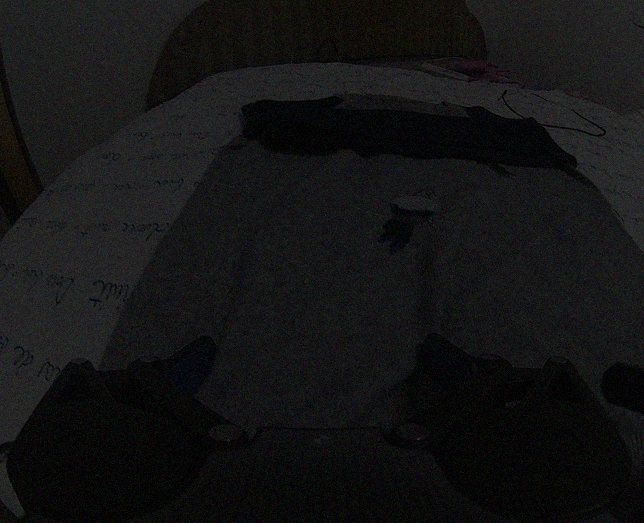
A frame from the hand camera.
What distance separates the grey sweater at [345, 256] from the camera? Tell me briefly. Estimated at 19.3 cm.
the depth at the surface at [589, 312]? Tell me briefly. Somewhere near 14.6 cm.
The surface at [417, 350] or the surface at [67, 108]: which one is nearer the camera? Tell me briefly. The surface at [417, 350] is nearer.
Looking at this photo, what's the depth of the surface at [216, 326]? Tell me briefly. The surface at [216, 326] sits about 15.7 cm away.
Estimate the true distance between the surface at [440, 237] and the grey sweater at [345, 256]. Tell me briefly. Looks like 6.5 cm.
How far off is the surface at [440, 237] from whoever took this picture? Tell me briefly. About 19.9 cm.
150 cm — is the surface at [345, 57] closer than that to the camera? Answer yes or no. yes
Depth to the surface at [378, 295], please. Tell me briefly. About 17.0 cm from the camera.
